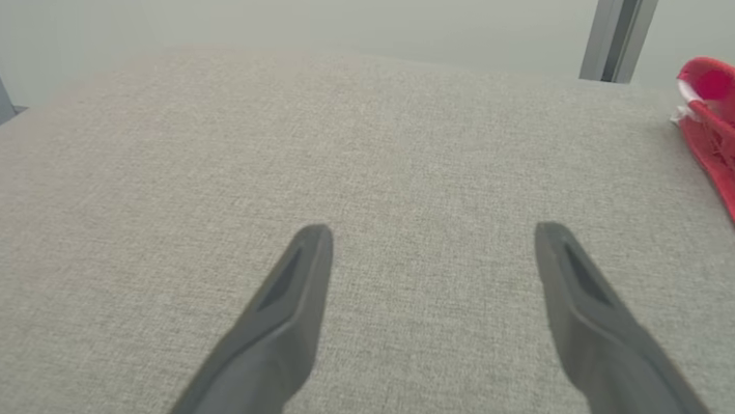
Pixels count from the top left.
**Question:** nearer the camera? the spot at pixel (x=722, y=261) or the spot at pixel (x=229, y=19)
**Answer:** the spot at pixel (x=722, y=261)

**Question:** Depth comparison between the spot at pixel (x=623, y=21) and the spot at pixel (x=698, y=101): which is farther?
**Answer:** the spot at pixel (x=623, y=21)

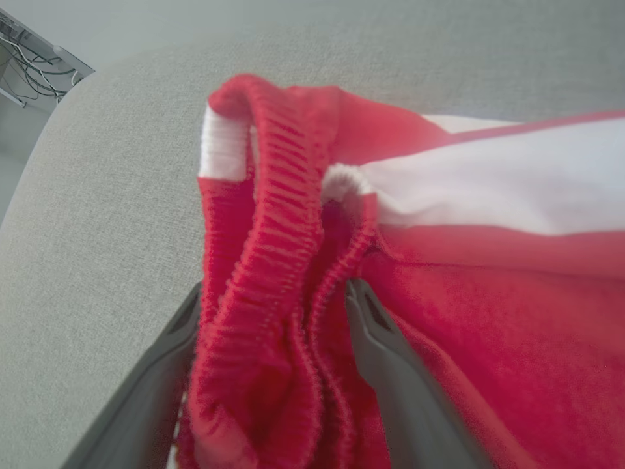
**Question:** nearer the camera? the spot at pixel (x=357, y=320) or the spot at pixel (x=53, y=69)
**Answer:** the spot at pixel (x=357, y=320)

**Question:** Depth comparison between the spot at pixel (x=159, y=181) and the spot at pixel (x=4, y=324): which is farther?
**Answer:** the spot at pixel (x=4, y=324)

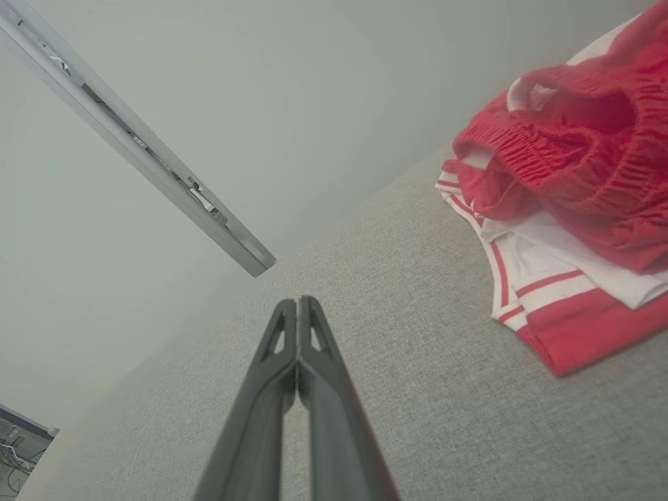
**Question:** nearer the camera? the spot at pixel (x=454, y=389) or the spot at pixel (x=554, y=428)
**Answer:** the spot at pixel (x=554, y=428)

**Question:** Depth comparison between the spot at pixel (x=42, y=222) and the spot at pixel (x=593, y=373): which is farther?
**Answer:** the spot at pixel (x=42, y=222)

